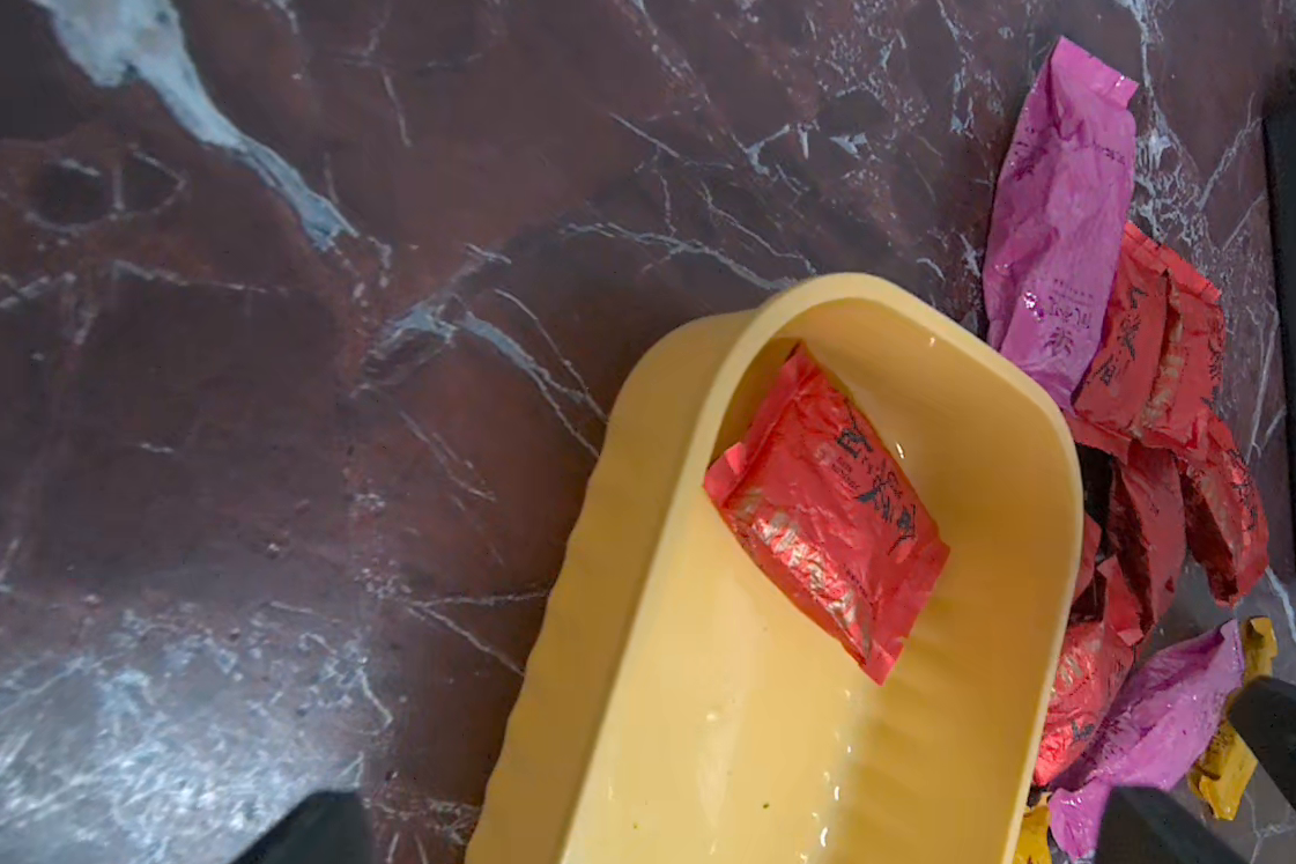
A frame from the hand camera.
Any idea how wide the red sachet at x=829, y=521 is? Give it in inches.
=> Approximately 2 in
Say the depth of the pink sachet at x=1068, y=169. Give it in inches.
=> Approximately 12 in
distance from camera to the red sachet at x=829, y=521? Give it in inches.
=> Approximately 9 in
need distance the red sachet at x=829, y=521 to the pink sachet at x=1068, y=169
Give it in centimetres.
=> Approximately 17 cm
